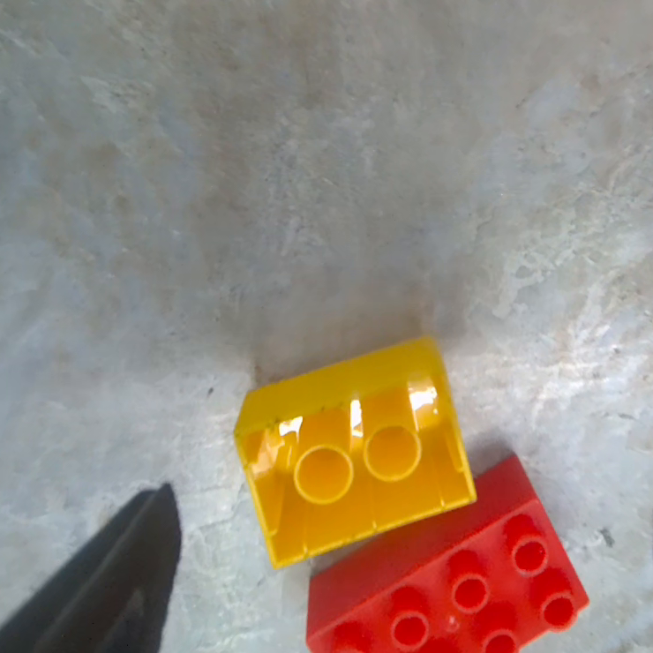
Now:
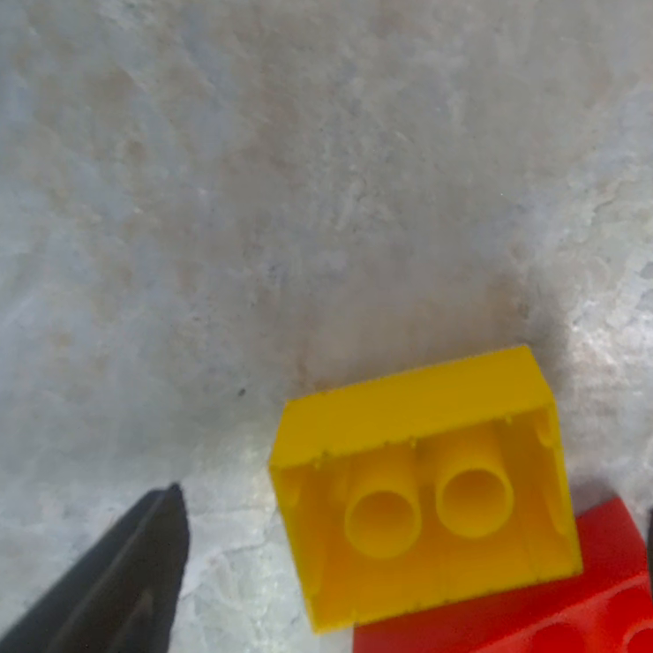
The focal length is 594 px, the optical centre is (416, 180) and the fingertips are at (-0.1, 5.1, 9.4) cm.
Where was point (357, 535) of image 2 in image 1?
[305, 486]
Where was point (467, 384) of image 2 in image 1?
[384, 364]
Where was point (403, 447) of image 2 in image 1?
[335, 411]
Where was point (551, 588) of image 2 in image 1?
[455, 516]
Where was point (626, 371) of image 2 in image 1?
[512, 352]
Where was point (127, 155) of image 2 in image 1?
[115, 207]
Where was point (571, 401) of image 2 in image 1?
[471, 379]
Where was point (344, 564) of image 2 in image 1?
[296, 510]
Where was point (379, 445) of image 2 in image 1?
[317, 410]
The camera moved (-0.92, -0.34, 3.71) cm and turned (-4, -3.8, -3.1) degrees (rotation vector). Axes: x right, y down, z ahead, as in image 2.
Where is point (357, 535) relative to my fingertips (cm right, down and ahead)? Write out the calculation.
In image 1: (305, 486)
Lens distortion: small
Corrected for the turn = (305, 486) rotated by (4, 3.8, 3.1) degrees = (334, 427)
Parallax in y = 427 − 535 = -108 px
Pixels from centre = 427 − 180 = 247 px
Depth = (focal length × move down − pixels from centre × move ahead) / parallax = (594 × (-0.34) − 247 × 3.71) / (-108) = (-201.96 − 916.37) / (-108) = -1118.33 / (-108) = 10.4 cm
Right of the camera ≈ -1.0 cm
Down from the camera ≈ 5.8 cm
From the fingertips = (right, down, depth) − fingertips = (-1.0, 5.8, 10.4) − (-0.1, 5.1, 9.4) = (-0.9, 0.7, 1.0) cm
Between the fingers? maybe
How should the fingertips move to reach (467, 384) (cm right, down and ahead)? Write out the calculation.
In image 1: (384, 364)
Lens distortion: small
Corrected for the turn = (384, 364) rotated by (4, 3.8, 3.1) degrees = (415, 318)
Parallax in y = 318 − 384 = -66 px
Pixels from centre = 318 − 180 = 138 px
Depth = (focal length × move down − pixels from centre × move ahead) / parallax = (594 × (-0.34) − 138 × 3.71) / (-66) = (-201.96 − 511.98) / (-66) = -713.94 / (-66) = 10.8 cm
Right of the camera ≈ 0.9 cm
Down from the camera ≈ 3.5 cm
From the fingertips = (right, down, depth) − fingertips = (0.9, 3.5, 10.8) − (-0.1, 5.1, 9.4) = (1.0, -1.6, 1.4) cm
Between the fingers? no
